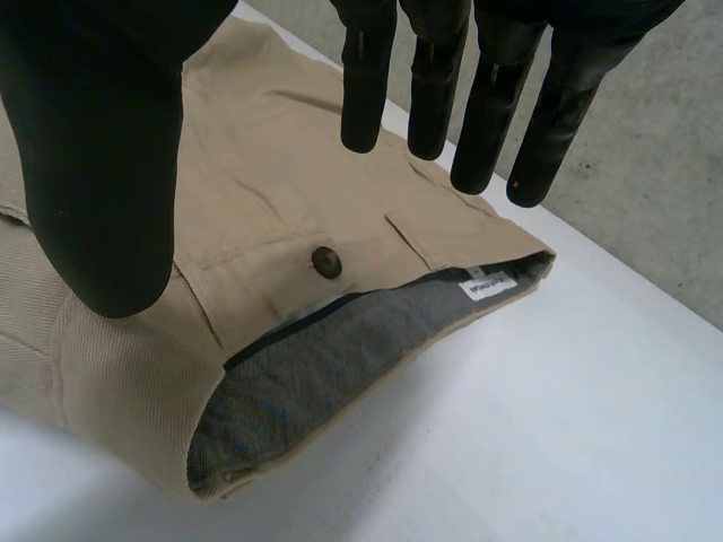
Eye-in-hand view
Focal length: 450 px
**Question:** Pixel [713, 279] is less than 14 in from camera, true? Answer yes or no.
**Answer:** No

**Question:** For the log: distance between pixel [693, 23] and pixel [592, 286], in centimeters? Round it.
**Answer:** Approximately 33 cm.

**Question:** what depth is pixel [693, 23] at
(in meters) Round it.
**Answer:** Approximately 0.51 m.

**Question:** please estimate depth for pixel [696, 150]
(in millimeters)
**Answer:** Approximately 535 mm.

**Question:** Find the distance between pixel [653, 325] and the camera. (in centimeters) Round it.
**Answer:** Pixel [653, 325] sits about 49 cm away.

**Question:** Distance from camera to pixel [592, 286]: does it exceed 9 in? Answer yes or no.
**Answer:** Yes

